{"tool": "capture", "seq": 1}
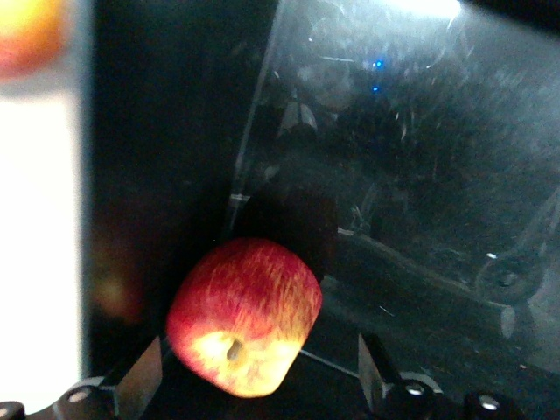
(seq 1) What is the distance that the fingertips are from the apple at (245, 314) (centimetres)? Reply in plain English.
Distance is 2.4 cm.
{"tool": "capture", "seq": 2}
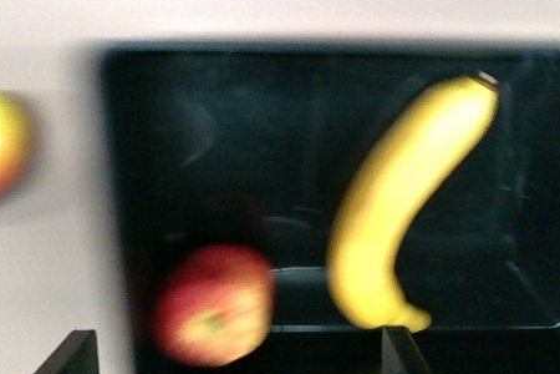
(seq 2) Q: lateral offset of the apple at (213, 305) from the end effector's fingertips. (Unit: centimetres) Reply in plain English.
Estimate: 2.7 cm to the left.
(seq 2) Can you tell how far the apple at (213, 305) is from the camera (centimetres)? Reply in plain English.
The depth is 29.9 cm.
